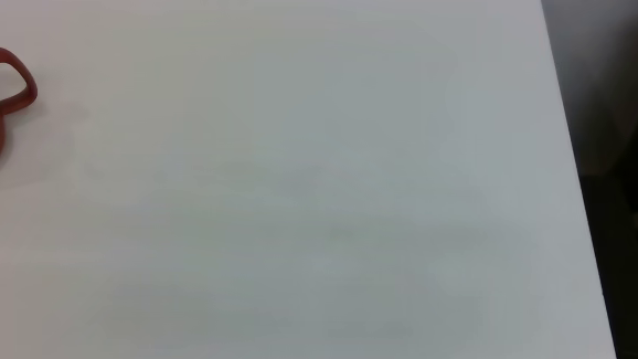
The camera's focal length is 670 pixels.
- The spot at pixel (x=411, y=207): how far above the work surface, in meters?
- 0.000 m
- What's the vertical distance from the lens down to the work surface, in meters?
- 0.460 m
